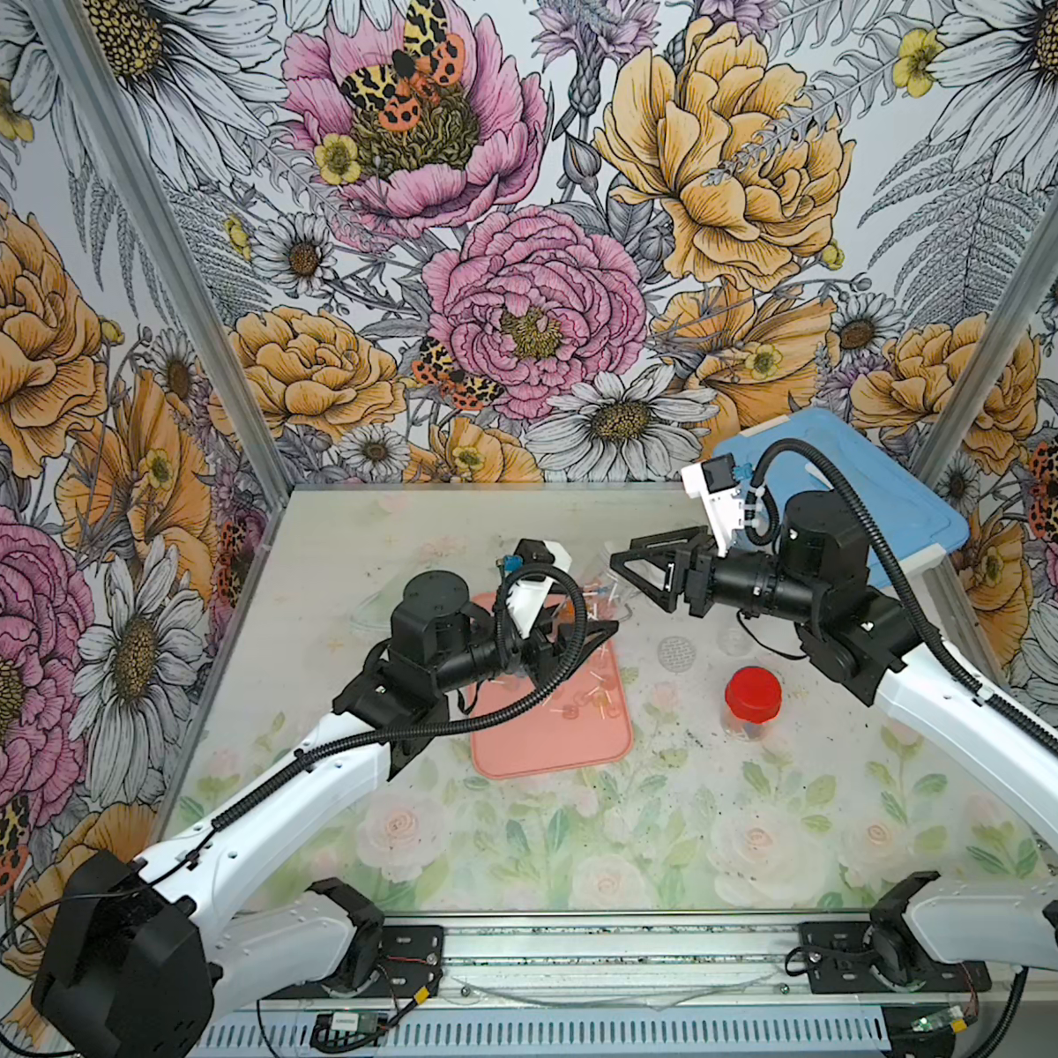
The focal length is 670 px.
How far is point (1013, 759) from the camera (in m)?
0.461
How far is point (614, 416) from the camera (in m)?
1.173
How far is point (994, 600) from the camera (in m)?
1.060
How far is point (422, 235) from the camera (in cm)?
93.2
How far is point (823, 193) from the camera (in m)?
0.890
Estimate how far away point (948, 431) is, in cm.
115.4
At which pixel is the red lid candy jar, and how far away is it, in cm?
(753, 695), 87.4 cm
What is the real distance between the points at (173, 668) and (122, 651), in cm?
11.8
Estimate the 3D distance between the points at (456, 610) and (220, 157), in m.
0.704
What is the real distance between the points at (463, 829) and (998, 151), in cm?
109.7
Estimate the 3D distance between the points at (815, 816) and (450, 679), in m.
0.533
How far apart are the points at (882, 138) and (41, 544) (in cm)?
109.1
